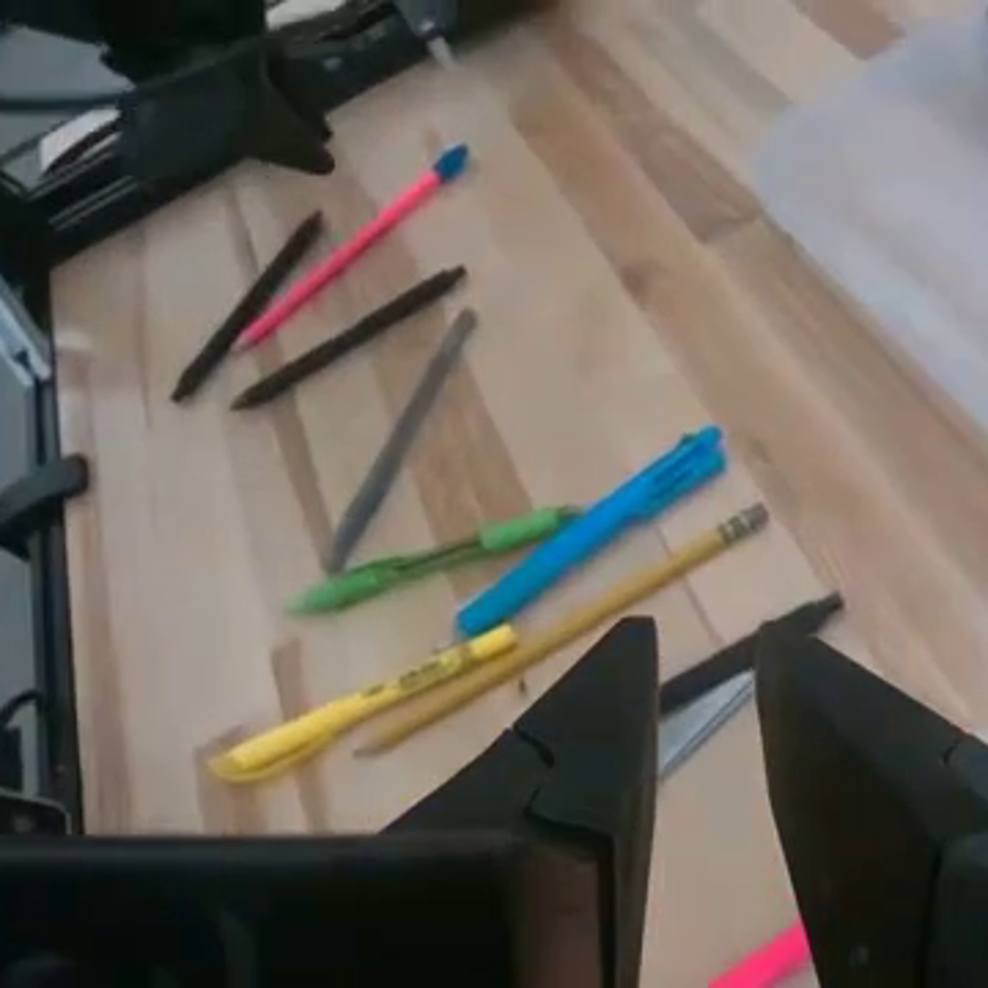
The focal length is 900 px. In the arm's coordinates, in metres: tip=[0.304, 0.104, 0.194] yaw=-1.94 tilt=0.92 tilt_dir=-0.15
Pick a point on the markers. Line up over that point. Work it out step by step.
Markers: pixel (539, 561)
Where the gripper would land: (834, 879)
Offset right in the image ≈ -0.105 m
Offset up in the image ≈ 0.124 m
Image right, in the arm's axes = (cos(yaw), sin(yaw)) = (cos(-1.94), sin(-1.94)) = (-0.361, -0.933)
Image up, in the arm's axes = (-sin(yaw), cos(yaw)) = (0.933, -0.361)
Move = offset right × image right + offset up × image up = -0.105 × (-0.361, -0.933) + 0.124 × (0.933, -0.361) = (0.154, 0.053) m
Goal = tip + move = (0.304, 0.104) + (0.154, 0.053) = (0.458, 0.157) m
Length of the move = √(0.154² + 0.053²) = 0.163 m
Lined up before moving (within 0.02 m)? 0.163 ≥ 0.02, so no
